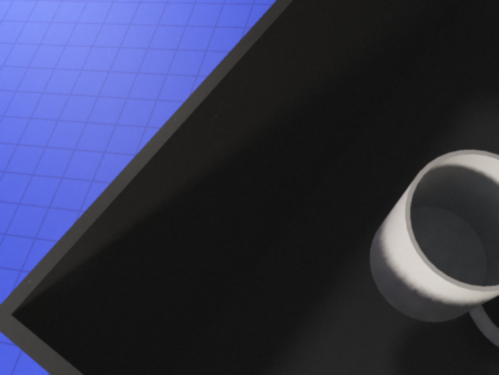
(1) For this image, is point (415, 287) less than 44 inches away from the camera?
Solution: yes
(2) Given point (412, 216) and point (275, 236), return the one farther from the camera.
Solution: point (275, 236)
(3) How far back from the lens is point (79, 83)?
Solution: 35.1 inches
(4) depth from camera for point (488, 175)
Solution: 19.5 inches
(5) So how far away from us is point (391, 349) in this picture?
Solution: 24.8 inches
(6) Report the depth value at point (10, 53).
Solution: 37.3 inches
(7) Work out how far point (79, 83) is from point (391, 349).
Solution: 18.9 inches
